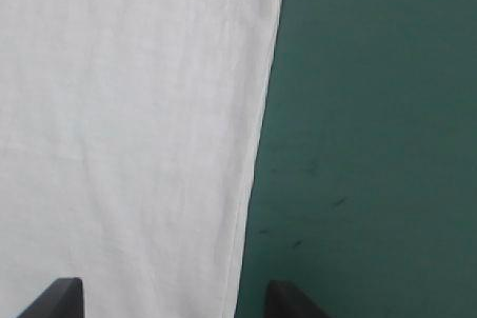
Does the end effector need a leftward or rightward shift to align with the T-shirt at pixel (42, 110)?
I'm going with left.
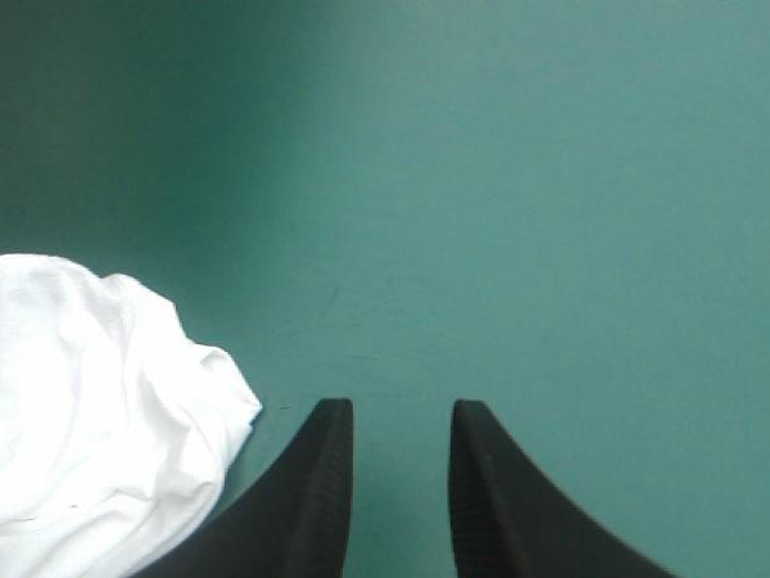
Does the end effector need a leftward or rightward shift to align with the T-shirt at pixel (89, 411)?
I'm going with left.
